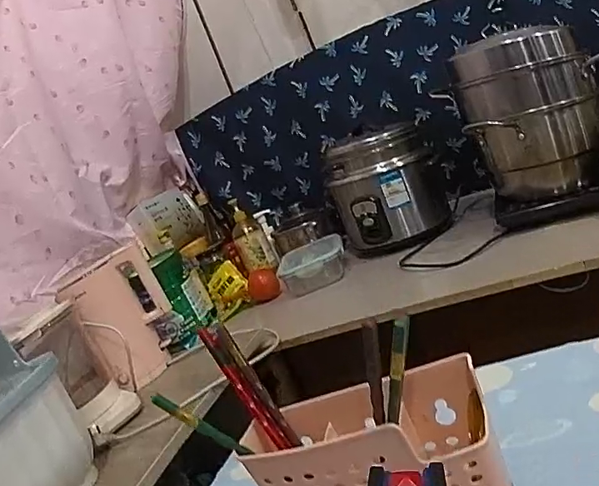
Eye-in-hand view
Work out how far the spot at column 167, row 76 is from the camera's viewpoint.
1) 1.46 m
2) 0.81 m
1) 1.46 m
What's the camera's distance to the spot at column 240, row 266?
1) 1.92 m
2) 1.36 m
2) 1.36 m
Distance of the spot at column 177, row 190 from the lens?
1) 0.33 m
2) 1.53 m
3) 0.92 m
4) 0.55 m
2) 1.53 m
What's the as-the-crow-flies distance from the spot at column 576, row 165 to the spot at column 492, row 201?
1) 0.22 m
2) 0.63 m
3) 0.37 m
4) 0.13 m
3) 0.37 m
